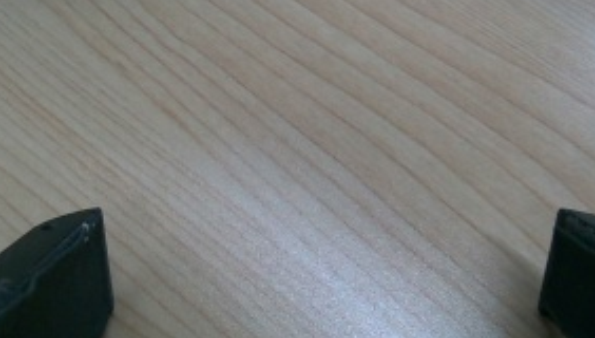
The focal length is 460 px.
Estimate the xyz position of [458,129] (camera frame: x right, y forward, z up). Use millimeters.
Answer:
(42, 121, 10)

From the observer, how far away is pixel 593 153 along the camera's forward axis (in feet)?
0.386

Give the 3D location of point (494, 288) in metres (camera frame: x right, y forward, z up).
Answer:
(0.043, 0.099, -0.026)

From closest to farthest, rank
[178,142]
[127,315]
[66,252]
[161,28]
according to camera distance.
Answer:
[66,252] → [127,315] → [178,142] → [161,28]

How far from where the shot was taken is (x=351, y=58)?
0.133 m

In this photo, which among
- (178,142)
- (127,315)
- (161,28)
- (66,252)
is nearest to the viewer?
(66,252)

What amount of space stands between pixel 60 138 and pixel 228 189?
47mm

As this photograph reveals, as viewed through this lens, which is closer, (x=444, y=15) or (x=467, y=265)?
(x=467, y=265)

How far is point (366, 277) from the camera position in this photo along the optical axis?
0.100 m

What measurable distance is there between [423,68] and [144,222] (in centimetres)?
8.5

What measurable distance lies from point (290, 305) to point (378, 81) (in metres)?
0.066

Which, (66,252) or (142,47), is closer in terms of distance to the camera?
(66,252)

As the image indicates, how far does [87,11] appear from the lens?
0.141 m

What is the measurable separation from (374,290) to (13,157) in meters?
0.095

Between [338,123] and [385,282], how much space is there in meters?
0.043

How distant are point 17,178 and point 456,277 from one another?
0.107 m

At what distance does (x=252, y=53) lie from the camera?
0.435 ft

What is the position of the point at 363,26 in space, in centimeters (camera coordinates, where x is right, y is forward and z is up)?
(1.9, 13.9, 4.2)

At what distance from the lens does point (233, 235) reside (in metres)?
0.104

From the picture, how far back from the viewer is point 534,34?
0.138 m

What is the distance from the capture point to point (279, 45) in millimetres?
135

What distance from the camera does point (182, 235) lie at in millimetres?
104
